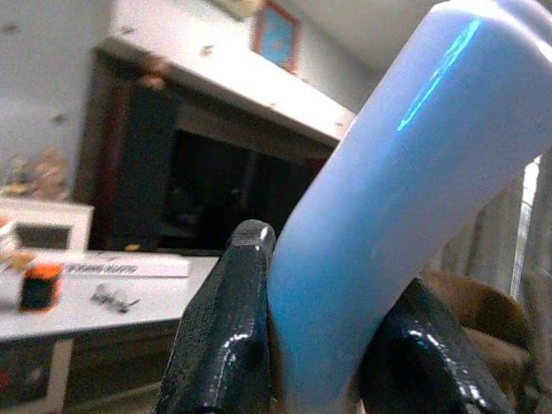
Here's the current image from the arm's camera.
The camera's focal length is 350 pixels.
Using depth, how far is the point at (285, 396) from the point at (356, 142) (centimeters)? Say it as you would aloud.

five centimetres

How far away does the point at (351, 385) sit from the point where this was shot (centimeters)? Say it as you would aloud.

seven centimetres

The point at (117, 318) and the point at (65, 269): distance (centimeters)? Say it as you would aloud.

twenty-six centimetres

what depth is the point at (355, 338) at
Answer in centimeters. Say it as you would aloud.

six centimetres

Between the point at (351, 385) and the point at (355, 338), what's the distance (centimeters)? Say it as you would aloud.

one centimetre

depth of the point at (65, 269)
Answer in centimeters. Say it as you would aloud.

ninety-five centimetres

